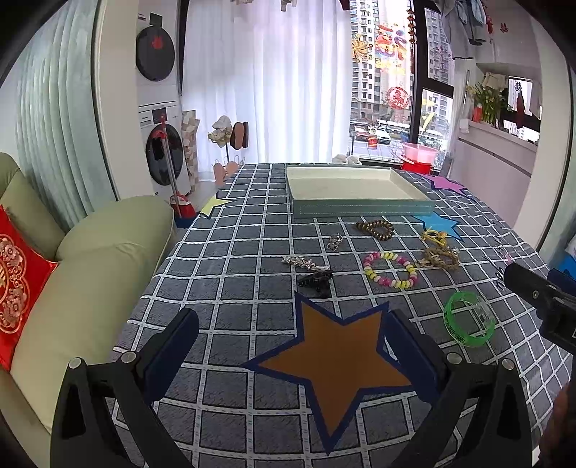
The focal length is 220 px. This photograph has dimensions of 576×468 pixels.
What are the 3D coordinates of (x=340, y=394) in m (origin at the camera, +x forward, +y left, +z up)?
(0.148, -0.040, -0.120)

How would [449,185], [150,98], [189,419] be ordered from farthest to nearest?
[150,98] > [449,185] > [189,419]

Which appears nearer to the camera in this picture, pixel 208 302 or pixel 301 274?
pixel 208 302

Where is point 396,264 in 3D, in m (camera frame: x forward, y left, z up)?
(0.275, -0.142, -0.025)

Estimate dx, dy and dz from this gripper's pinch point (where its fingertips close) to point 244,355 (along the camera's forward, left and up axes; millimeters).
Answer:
(49, 41, -64)

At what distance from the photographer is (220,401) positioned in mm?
142

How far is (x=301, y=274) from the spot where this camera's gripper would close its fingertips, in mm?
134

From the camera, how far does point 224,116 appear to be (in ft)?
5.498

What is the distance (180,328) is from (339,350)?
5.83 inches

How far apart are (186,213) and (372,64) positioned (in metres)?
2.141

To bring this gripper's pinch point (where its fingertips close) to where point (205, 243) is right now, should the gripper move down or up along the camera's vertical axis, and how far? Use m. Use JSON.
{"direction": "up", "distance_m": 0.038}

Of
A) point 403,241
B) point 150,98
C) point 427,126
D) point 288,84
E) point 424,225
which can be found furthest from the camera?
point 427,126

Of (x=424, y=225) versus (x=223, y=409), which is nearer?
(x=223, y=409)

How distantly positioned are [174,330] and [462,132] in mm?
2569

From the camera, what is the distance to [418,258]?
0.283 metres

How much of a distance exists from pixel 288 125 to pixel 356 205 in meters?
1.765

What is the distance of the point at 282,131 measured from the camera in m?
1.831

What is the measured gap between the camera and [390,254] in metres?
0.282

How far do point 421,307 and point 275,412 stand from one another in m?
0.187

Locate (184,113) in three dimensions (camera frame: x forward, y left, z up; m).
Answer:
(1.528, 0.922, 1.161)

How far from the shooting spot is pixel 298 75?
1.505m

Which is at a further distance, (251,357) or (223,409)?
(251,357)

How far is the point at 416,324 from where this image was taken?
19.8 centimetres

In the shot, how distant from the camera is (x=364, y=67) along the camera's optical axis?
4.982ft

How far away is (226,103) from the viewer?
1712 millimetres

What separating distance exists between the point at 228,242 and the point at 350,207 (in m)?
0.209

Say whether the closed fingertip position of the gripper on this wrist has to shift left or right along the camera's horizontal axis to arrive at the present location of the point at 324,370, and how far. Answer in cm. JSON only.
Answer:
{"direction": "right", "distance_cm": 2.9}
